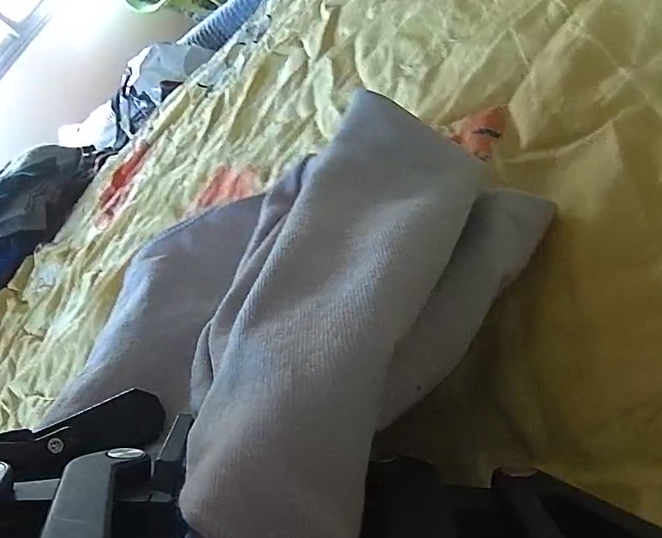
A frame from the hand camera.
the spot at (x=286, y=453) vs the spot at (x=72, y=307) nearer: The spot at (x=286, y=453)
estimated depth of the spot at (x=22, y=10): 213cm
nearer to lens (the spot at (x=481, y=39) / the spot at (x=32, y=458)): The spot at (x=32, y=458)
depth at the spot at (x=42, y=71): 217cm
